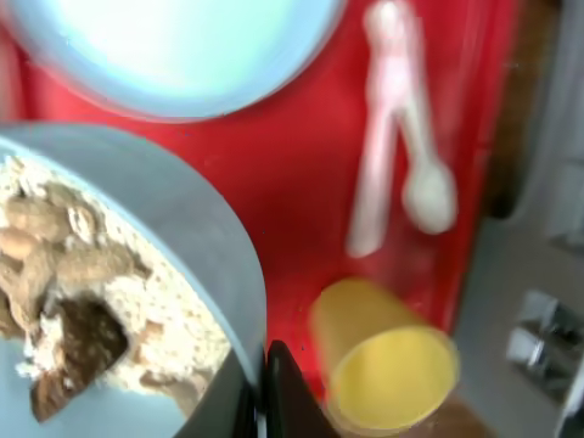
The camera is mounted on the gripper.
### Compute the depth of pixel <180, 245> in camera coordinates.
7.3 centimetres

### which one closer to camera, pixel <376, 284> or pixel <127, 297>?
pixel <127, 297>

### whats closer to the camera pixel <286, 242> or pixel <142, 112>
pixel <142, 112>

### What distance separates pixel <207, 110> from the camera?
22.7 centimetres

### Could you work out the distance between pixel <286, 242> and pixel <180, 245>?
20.9 centimetres

